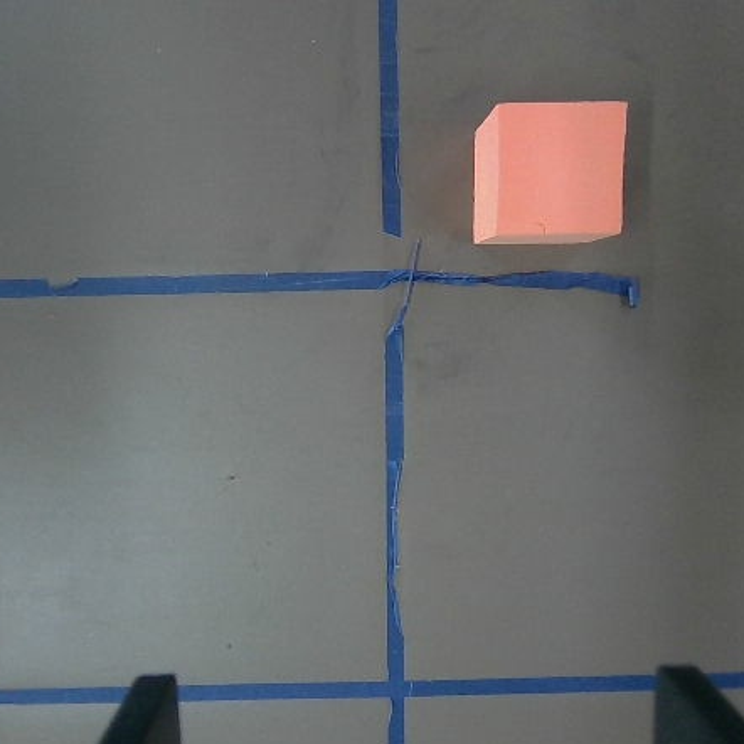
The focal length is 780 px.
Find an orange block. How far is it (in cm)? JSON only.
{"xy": [546, 159], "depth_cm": 36.4}
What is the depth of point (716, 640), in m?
0.46
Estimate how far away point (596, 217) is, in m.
0.37
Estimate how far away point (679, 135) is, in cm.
42.1
